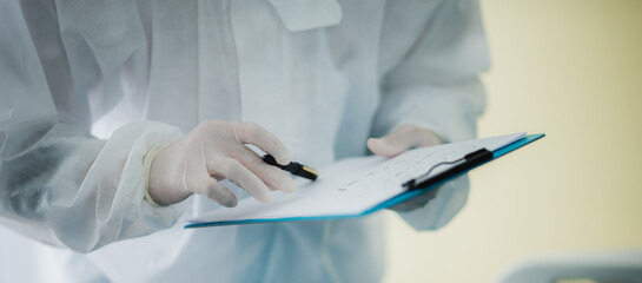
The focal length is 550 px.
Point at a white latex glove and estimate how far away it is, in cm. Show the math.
Pixel: (219, 164)
Edges: (150, 172), (289, 156)
Apparent size = sqrt((289 - 150)**2 + (172 - 156)**2) = 140 px
Real size ~ 14.7 cm
Distance = focal length * real size / apparent size = 550 * 14.7 / 140 = 57.8 cm
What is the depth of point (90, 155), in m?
0.597
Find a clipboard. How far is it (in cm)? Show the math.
Pixel: (401, 197)
Edges: (185, 225), (542, 137)
Apparent size = sqrt((542 - 185)**2 + (225 - 137)**2) = 368 px
Real size ~ 33.3 cm
Distance = focal length * real size / apparent size = 550 * 33.3 / 368 = 49.8 cm
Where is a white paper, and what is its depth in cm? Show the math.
Pixel: (355, 184)
Edges: (190, 222), (522, 135)
Apparent size = sqrt((522 - 190)**2 + (222 - 135)**2) = 343 px
Real size ~ 35.1 cm
Distance = focal length * real size / apparent size = 550 * 35.1 / 343 = 56.3 cm
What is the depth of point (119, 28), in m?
0.677
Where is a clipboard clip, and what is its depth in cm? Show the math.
Pixel: (451, 171)
Edges: (405, 188), (491, 152)
Apparent size = sqrt((491 - 405)**2 + (188 - 152)**2) = 93 px
Real size ~ 8.6 cm
Distance = focal length * real size / apparent size = 550 * 8.6 / 93 = 50.9 cm
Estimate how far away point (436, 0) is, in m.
0.891
